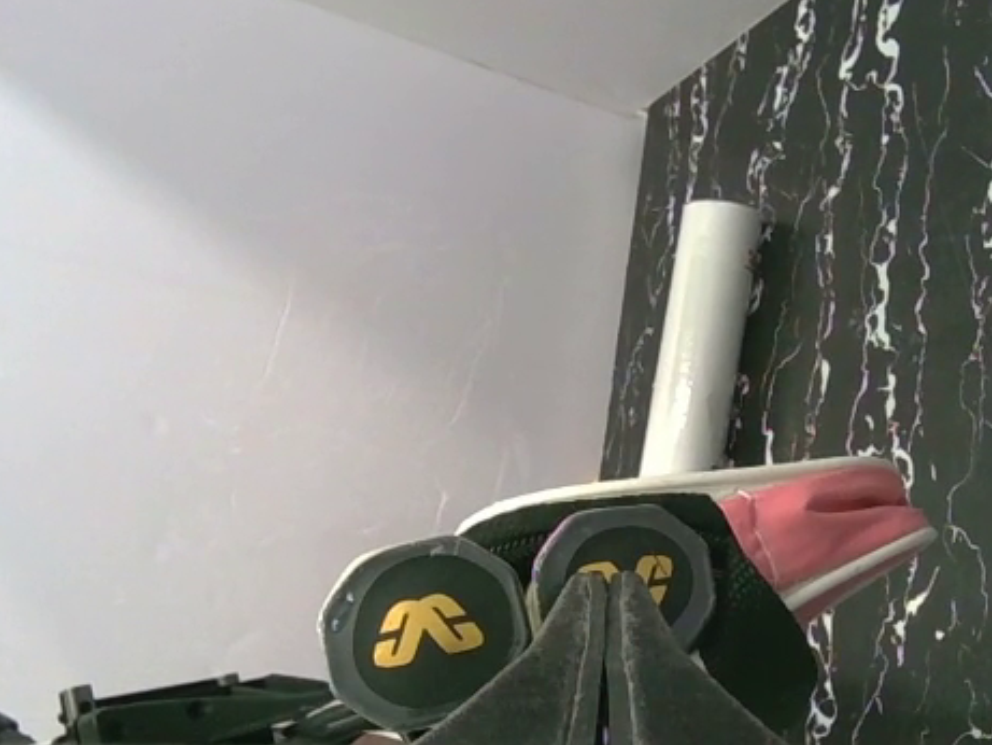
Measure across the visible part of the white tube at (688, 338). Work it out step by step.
Real size ≈ 6.5 cm
Opposite edges: (660, 334), (741, 348)
Apparent size = √((741 − 660)² + (348 − 334)²) = 82 px
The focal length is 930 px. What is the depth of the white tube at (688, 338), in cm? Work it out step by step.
Distance = focal length × real size ÷ apparent size = 930 × 6.5 ÷ 82 = 73.7 cm
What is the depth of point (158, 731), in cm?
39.1
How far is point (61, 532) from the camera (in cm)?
79.7
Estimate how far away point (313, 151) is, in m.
0.89
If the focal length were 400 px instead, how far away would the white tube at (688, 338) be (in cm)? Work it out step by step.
Distance = focal length × real size ÷ apparent size = 400 × 6.5 ÷ 82 = 31.7 cm
